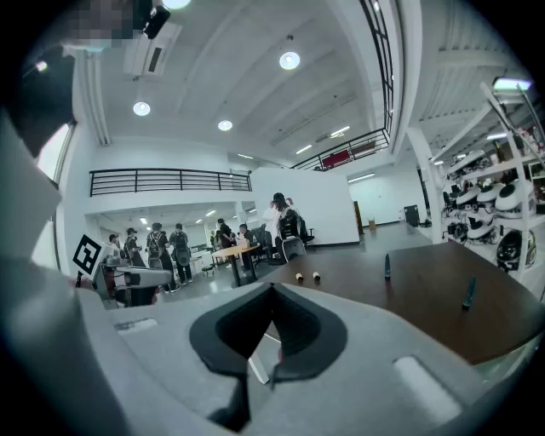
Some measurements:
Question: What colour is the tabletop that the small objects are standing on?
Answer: The tabletop is dark brown.

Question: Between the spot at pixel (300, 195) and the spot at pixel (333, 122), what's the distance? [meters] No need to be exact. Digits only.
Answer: 5.4

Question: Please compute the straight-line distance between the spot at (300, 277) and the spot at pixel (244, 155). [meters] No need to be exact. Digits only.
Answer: 6.9

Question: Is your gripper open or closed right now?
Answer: Your question is about my gripper, and it is open.

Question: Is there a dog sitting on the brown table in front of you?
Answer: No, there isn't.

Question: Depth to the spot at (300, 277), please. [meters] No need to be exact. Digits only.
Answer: 0.7

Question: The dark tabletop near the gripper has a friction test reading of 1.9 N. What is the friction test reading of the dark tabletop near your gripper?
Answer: 1.9 N

